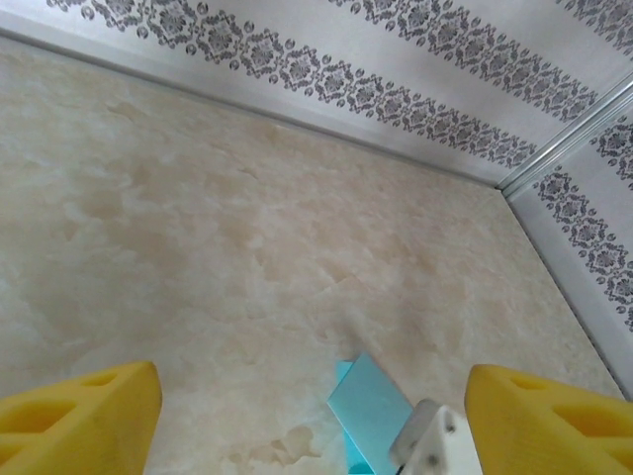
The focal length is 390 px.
**Need depth of the paper plane at (371, 404) from the camera. A rough figure will do.**
Around 0.37 m.

**Could you estimate how much farther the spot at (357, 155) is from the camera than the spot at (257, 351)? A rough figure will do.**
Roughly 0.28 m.

**Distance from camera: which is greater, the spot at (553, 235) or the faint stain at (282, 446)?**
Probably the spot at (553, 235).

**The spot at (270, 249) or the spot at (394, 220): which one is nearer the camera?**
I'd say the spot at (270, 249).

**How far would I have to move to get from the spot at (553, 235) to the paper plane at (371, 404) in a straight line? A rough figure will do.**
That's roughly 0.65 m.

**Quick check: how far is the faint stain at (282, 446) from the spot at (128, 399)? A rough figure will do.**
Straight line: 0.27 m.

**what depth is the spot at (150, 51) at
A rough figure will do.**
Approximately 0.50 m.

